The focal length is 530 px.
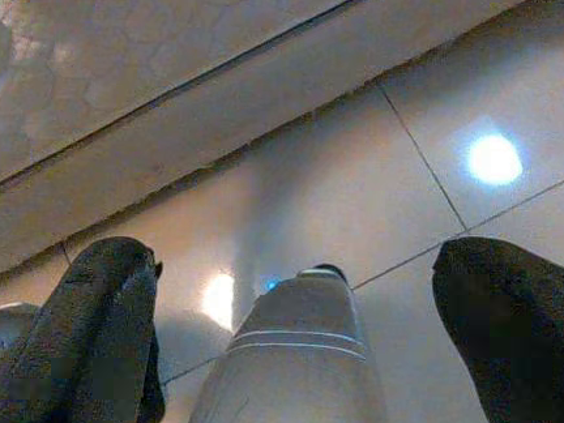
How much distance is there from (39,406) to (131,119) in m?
0.502

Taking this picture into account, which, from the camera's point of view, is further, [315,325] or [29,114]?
[29,114]

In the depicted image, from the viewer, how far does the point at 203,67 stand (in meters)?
0.506

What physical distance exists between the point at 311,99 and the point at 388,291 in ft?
0.890

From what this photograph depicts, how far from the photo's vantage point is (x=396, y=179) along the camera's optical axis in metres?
0.724

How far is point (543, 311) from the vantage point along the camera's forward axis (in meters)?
0.072

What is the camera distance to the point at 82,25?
38.6 centimetres

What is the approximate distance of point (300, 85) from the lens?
647 mm

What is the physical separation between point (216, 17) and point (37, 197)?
0.293m

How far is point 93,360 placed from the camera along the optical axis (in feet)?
0.220

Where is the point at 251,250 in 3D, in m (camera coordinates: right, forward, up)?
(-0.042, 0.722, -0.052)

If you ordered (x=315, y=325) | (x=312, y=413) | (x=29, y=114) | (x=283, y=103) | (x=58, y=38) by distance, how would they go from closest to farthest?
(x=312, y=413) → (x=315, y=325) → (x=58, y=38) → (x=29, y=114) → (x=283, y=103)

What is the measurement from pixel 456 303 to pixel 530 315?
0.025 m

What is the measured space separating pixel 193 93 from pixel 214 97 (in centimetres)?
3.1

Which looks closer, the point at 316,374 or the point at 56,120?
the point at 316,374

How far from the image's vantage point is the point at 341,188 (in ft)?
2.385

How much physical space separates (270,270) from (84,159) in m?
0.286

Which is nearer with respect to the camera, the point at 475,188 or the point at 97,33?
the point at 97,33

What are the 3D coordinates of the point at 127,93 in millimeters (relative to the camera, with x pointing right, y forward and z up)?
(-143, 485, 109)

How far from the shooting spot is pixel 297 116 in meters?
0.729

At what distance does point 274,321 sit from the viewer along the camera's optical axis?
24.2cm

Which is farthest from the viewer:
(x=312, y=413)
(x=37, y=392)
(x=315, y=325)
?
(x=315, y=325)

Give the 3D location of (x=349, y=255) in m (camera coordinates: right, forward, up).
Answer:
(0.089, 0.714, -0.058)
